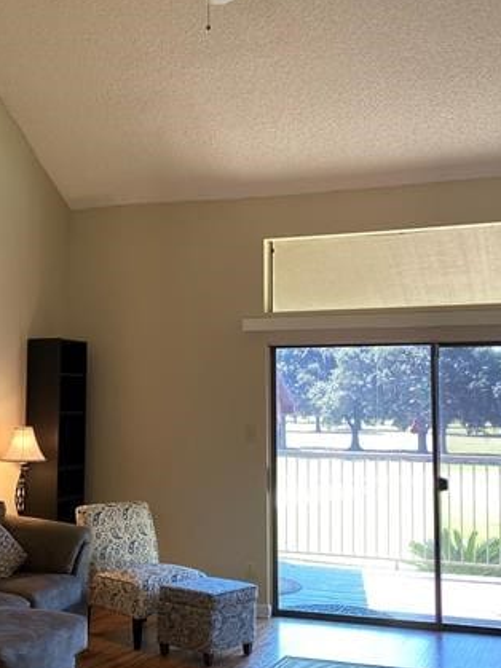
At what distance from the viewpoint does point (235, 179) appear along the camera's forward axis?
23.3 feet

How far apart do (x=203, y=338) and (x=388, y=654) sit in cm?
278

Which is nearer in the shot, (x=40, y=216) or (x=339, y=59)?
(x=339, y=59)

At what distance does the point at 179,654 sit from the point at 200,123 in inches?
146

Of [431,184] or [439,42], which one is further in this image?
[431,184]

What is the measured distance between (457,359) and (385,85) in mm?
2036

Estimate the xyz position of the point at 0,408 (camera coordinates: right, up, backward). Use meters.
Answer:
(-1.89, -0.57, -6.77)

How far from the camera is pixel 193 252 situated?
7.36 m

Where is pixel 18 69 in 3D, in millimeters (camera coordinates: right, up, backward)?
(-1681, 1917, -6489)

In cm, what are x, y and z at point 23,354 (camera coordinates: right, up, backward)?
(-181, -16, -712)

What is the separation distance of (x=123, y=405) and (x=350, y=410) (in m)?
1.88

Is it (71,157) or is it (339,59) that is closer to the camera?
(339,59)

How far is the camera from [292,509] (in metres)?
7.01

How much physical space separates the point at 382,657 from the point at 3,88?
189 inches

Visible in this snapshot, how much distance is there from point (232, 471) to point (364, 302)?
167cm

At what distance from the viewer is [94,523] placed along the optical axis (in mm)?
6211

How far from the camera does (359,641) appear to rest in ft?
20.1

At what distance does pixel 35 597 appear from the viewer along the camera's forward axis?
5.28 meters

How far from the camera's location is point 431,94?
6021 millimetres

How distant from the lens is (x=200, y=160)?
6.99m

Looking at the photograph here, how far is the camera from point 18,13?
600 centimetres
